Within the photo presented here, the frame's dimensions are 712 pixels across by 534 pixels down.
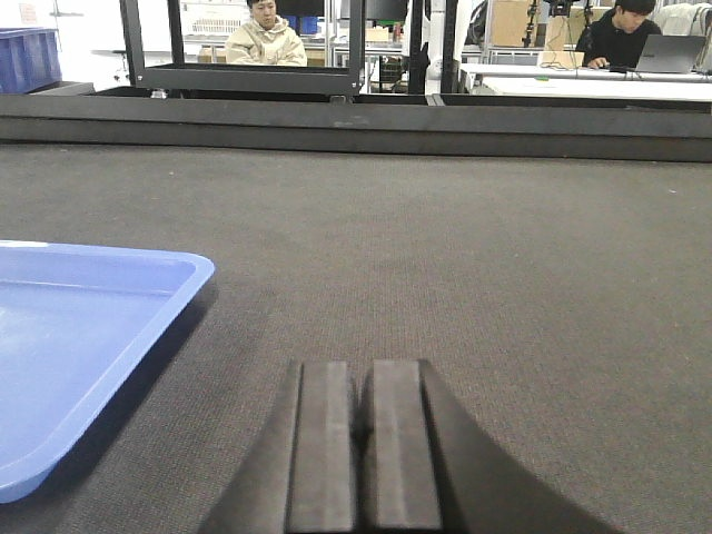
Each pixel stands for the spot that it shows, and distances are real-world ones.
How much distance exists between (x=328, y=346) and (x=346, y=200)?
1.102ft

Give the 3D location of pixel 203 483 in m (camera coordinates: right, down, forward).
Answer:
(-0.077, 0.119, 0.284)

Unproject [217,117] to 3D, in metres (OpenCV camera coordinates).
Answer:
(-0.221, -0.218, 0.894)

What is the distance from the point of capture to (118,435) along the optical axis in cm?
31.3

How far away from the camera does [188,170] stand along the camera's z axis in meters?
0.810

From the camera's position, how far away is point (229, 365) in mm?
377

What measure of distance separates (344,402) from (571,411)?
28.8cm

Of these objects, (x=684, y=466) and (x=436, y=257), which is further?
(x=436, y=257)

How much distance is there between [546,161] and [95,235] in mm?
665

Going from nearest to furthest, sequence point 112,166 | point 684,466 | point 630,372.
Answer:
point 684,466 < point 630,372 < point 112,166

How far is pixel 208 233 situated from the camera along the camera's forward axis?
598 millimetres

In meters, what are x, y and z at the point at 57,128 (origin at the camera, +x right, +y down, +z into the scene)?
(-0.487, -0.202, 0.910)

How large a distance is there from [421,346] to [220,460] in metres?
0.165

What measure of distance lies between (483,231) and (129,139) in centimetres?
61.7

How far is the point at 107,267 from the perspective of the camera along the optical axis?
0.472 metres

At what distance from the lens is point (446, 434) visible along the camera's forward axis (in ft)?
0.288

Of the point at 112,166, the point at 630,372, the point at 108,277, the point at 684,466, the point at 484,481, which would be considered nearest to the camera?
the point at 484,481

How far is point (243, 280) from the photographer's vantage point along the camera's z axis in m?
0.495

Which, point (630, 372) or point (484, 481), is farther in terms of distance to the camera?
point (630, 372)

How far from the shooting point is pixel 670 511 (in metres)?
0.272

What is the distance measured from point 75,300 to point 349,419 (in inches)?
16.66

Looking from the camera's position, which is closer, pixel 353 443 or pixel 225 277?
pixel 353 443

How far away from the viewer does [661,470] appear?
0.973 ft
